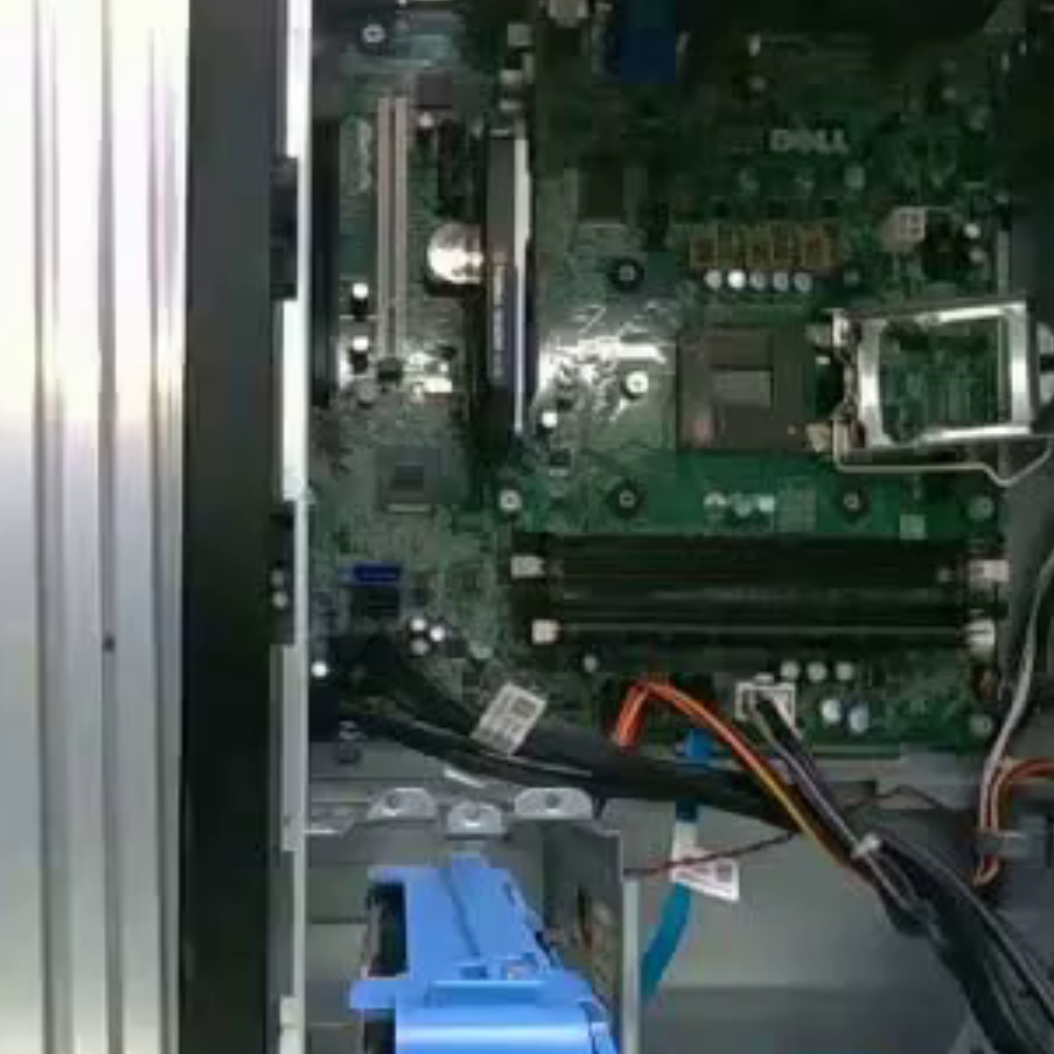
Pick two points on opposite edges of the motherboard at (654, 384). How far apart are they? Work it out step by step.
True size ≈ 22.8 cm
Edge pixels: (611, 707), (699, 51)
Size in the image = √((699 − 611)² + (707 − 51)²) = 662 px
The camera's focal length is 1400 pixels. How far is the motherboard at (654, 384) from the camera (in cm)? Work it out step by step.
Depth = focal length × true size ÷ size in the image = 1400 × 22.8 ÷ 662 = 48.2 cm
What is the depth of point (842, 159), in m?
0.473
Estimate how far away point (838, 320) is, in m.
0.469
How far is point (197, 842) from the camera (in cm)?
30.4
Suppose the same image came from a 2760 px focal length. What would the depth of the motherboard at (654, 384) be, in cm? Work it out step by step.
Depth = focal length × true size ÷ size in the image = 2760 × 22.8 ÷ 662 = 95.1 cm
